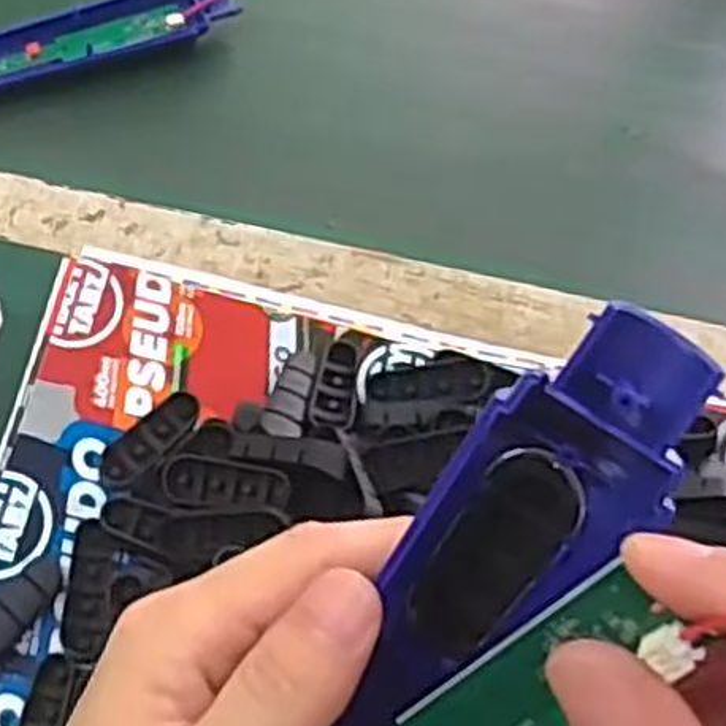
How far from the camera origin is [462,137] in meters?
0.547

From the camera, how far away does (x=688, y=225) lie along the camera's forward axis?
21.57 inches

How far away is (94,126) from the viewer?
0.537 metres

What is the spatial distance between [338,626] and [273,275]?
0.261 m

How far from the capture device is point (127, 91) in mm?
538

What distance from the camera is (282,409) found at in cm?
41.6

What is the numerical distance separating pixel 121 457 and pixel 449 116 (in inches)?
10.17

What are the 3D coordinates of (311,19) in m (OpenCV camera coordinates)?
(-0.027, -0.188, 0.559)

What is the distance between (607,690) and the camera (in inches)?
7.72

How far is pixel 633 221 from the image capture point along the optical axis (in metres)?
0.548

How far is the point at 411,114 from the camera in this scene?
55.0 centimetres

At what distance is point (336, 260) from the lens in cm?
48.8

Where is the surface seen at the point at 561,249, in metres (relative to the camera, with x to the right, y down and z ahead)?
(0.098, -0.059, 0.549)

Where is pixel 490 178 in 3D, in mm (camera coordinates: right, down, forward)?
(64, -96, 548)
